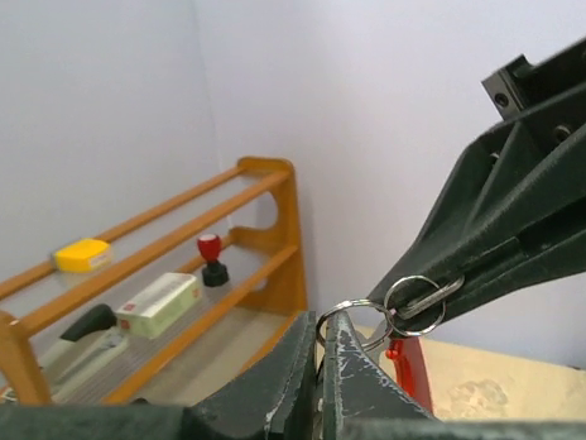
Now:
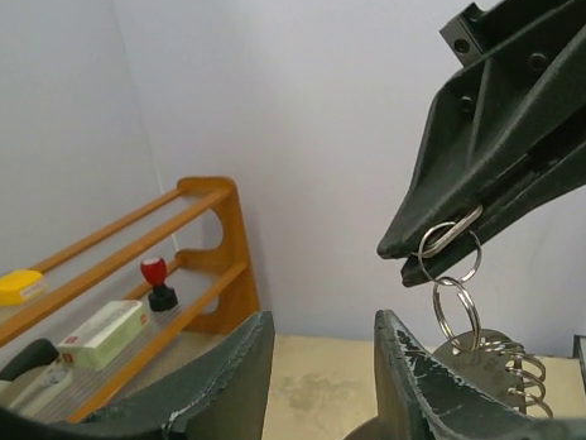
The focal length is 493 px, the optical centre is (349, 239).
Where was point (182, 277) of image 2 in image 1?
[234, 254]
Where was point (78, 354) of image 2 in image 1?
[135, 322]
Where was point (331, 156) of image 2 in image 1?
[391, 147]
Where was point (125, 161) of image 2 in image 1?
[189, 136]
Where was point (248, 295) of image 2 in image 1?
[296, 277]
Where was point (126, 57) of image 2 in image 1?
[198, 33]
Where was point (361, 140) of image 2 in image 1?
[424, 135]
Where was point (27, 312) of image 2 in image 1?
[93, 281]
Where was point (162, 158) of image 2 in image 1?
[224, 135]
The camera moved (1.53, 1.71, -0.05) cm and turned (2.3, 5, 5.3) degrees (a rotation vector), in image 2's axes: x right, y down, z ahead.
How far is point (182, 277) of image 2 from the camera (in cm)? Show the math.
In image 1: (234, 254)
Lens distortion: small
Corrected for the turn = (234, 254) rotated by (-2.3, -5, -5.3) degrees = (190, 287)
Shift in y = 287 - 277 = 10 px
Pixels from centre = 287 - 239 = 48 px
Depth = (focal length * move down - pixels from centre * move ahead) / shift = (493 * 1.71 - 48 * (-0.05)) / 10 = (843.03 - (-2.4)) / 10 = 845.43 / 10 = 84.5 cm
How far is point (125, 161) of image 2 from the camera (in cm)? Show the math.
In image 1: (189, 136)
Lens distortion: small
Corrected for the turn = (189, 136) rotated by (-2.3, -5, -5.3) degrees = (133, 171)
Shift in y = 171 - 161 = 10 px
Pixels from centre = 171 - 239 = -68 px
Depth = (focal length * move down - pixels from centre * move ahead) / shift = (493 * 1.71 - (-68) * (-0.05)) / 10 = (843.03 - 3.4) / 10 = 839.63 / 10 = 84.0 cm
